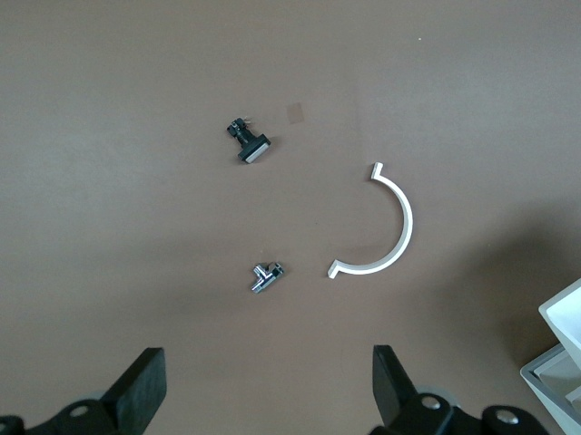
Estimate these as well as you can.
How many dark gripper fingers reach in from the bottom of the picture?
Two
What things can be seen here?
White curved piece, small black part, shiny metal T-shaped fitting, white and grey bins, black gripper fingers
What is the distance between the camera and the point at x=26, y=308? A rough figure will do. Tell me briefly.
That's 60cm.
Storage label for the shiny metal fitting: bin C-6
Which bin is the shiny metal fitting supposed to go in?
Bin C-6
how far away is the point at x=227, y=88 from the camera in this shot
A rough figure will do. Tell me briefly.
54cm from the camera.
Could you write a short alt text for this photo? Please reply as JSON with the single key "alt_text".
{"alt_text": "A few small parts lie on a plain greyish-brown surface, with dark gripper fingers at the bottom edge and white containers at the right."}
